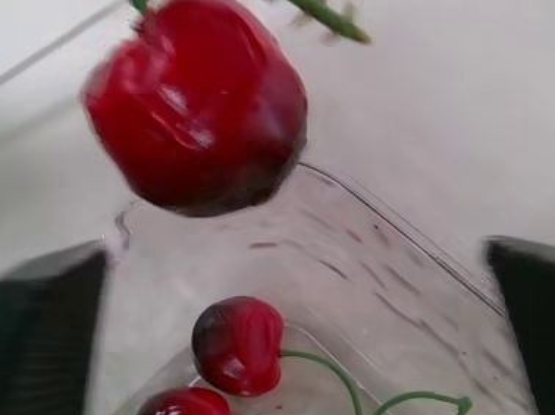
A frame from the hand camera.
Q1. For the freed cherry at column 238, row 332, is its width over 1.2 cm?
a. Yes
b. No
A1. a

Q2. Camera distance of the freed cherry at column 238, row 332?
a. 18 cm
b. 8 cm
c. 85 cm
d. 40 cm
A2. a

